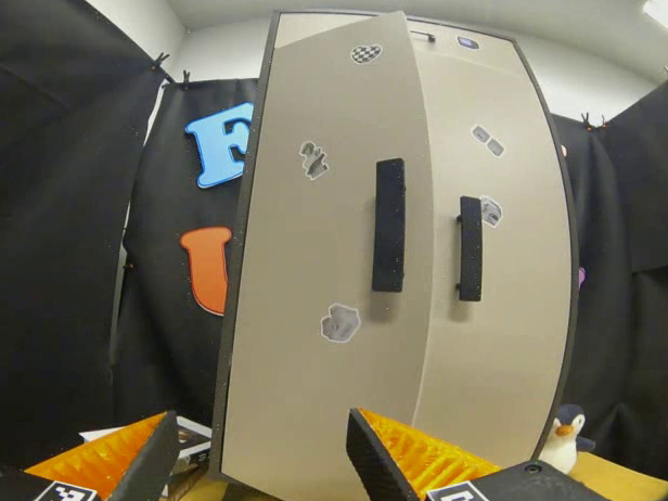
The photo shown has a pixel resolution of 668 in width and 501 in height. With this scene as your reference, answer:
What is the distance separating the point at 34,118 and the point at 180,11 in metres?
2.044

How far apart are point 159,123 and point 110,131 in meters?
0.278

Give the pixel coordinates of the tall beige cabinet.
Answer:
(333,354)

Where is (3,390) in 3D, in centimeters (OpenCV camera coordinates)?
(-73.5, 37.2, 45.4)

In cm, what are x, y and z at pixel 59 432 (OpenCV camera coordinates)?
(-71.8, 57.2, 59.3)

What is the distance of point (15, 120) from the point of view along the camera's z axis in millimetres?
495

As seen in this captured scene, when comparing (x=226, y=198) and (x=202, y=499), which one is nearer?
(x=202, y=499)

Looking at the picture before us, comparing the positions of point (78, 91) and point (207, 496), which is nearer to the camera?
point (207, 496)

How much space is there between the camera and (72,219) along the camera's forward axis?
72.5cm

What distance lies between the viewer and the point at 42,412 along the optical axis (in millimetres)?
556

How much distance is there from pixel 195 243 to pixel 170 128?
53.2 cm

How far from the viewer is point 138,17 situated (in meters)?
1.395

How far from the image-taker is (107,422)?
0.801 metres

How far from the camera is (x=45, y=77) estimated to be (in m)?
0.545

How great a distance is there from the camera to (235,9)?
1.831 metres

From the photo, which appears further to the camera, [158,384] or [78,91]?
[158,384]

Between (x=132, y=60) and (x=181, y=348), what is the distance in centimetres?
113.0

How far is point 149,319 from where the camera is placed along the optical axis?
910 mm
